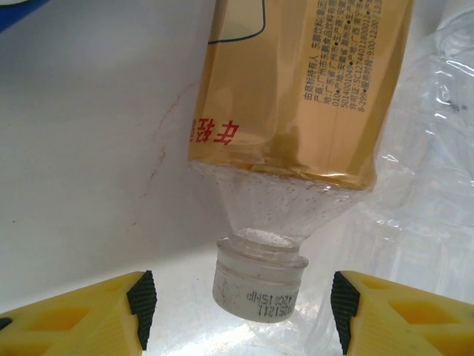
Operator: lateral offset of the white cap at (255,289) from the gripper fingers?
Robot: 0.4 centimeters to the right.
